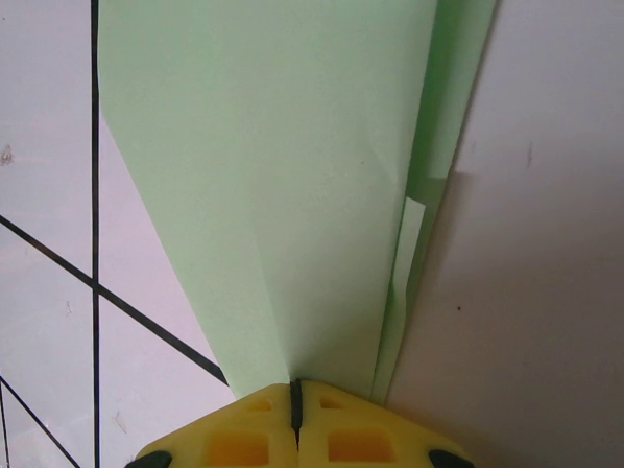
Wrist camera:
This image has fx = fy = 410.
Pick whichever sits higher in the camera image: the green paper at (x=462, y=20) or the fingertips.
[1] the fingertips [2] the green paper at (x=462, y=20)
2

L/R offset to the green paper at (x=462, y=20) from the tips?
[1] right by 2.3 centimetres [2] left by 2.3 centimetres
1

